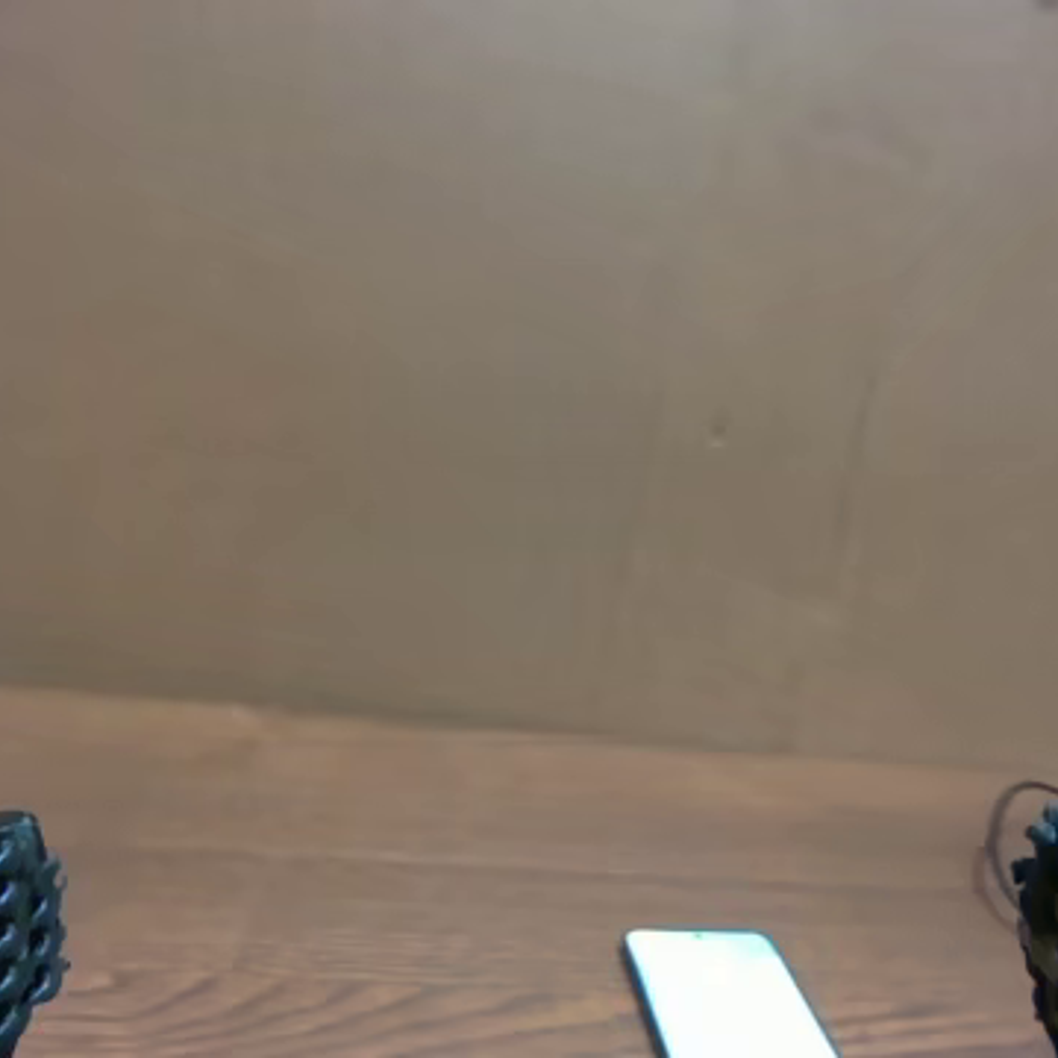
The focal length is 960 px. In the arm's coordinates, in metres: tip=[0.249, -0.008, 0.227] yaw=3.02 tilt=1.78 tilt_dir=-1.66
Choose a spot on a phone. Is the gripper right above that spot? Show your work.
Phone: pixel (721, 994)
Where the gripper would land: below the image
Gap right in the image ≈ 0.131 m
Gap up in the image ≈ 0.276 m
Image right, in the arm's axes = (cos(yaw), sin(yaw)) = (cos(3.02), sin(3.02)) = (-0.993, 0.121)
Image up, in the arm's axes = (-sin(yaw), cos(yaw)) = (-0.121, -0.993)
Move = gap right × image right + gap up × image up = 0.131 × (-0.993, 0.121) + 0.276 × (-0.121, -0.993) = (-0.163, -0.258) m
New position = tip + move = (0.249, -0.008) + (-0.163, -0.258) = (0.086, -0.266) m
Distance to move = √((-0.163)² + (-0.258)²) = 0.305 m
Lined up (within 0.02 m)? 0.305 ≥ 0.02, so no
